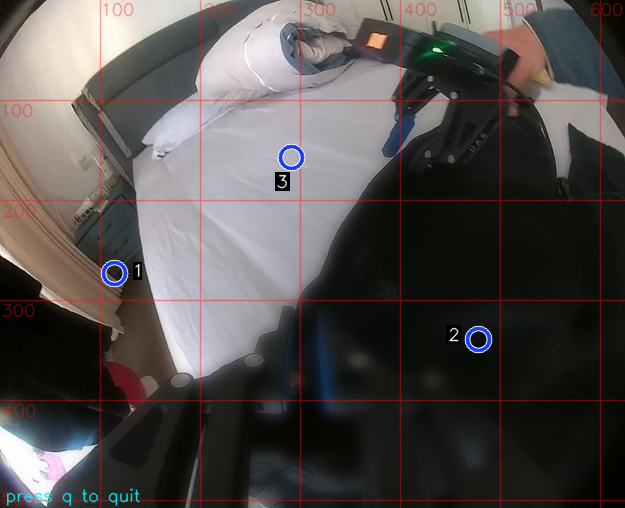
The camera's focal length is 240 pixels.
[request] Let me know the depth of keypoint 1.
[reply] 1874 millimeters
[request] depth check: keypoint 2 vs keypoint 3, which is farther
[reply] Keypoint 3
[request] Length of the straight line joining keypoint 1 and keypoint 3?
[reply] 2331 millimeters
